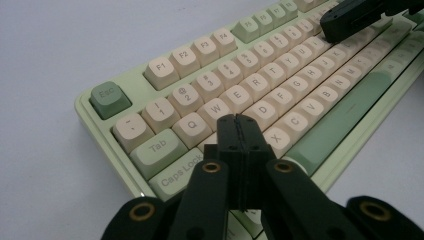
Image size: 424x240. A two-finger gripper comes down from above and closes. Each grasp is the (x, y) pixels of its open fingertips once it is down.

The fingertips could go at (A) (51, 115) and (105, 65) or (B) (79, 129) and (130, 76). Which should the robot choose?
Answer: B

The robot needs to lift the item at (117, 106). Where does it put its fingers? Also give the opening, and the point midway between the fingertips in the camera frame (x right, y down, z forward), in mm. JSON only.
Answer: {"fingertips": [[80, 121], [134, 84]], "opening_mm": 39, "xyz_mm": [-63, -12, 133]}

